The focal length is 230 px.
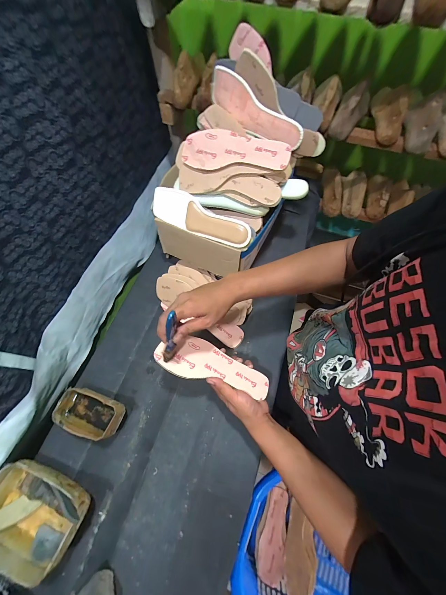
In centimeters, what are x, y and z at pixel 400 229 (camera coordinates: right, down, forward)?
(22.2, -8.5, 28.2)

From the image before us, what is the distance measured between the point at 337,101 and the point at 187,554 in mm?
1056

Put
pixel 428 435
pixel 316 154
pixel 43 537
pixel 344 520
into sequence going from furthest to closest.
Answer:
pixel 316 154, pixel 43 537, pixel 344 520, pixel 428 435

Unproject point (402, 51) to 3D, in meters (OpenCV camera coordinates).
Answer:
(0.487, -0.670, 0.614)

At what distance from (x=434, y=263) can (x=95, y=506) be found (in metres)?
0.734

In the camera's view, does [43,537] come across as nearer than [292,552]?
Yes

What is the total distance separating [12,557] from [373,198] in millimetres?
1265

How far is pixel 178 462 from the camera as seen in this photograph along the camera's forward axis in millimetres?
490

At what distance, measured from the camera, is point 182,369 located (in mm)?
437

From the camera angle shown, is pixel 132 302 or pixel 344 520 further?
pixel 132 302

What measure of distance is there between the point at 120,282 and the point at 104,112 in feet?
1.837

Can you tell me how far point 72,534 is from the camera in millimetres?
402

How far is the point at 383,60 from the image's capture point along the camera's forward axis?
64.2 centimetres

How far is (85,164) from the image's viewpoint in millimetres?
584

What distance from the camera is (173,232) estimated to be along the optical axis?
55.1cm

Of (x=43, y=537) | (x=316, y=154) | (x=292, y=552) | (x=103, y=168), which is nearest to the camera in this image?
(x=43, y=537)

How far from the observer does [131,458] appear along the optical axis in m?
0.523

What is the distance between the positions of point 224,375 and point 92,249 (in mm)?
592

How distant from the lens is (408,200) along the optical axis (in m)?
0.724

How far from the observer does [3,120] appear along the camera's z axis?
410mm

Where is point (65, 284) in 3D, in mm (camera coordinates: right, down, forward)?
(-465, -37, 661)

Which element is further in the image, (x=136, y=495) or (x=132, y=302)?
(x=132, y=302)

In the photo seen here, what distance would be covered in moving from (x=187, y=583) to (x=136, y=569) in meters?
0.099
